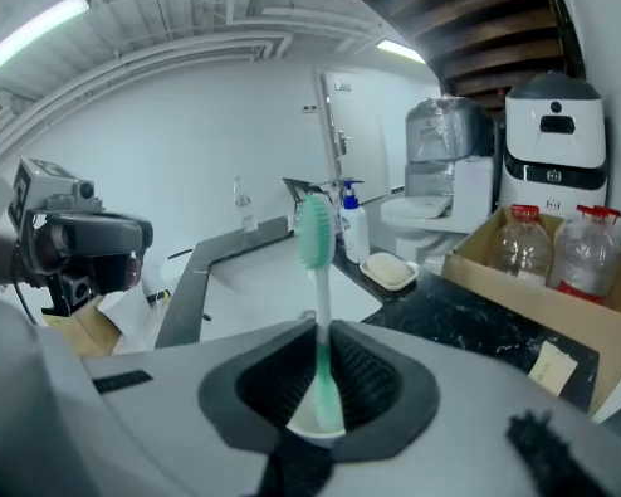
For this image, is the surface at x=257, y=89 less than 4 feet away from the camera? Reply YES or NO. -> NO
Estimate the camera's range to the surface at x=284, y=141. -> 7.1 feet
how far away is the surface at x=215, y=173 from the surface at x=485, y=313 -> 8.0 feet
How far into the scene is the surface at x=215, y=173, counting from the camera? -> 6.6 feet
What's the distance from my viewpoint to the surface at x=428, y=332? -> 0.7 feet
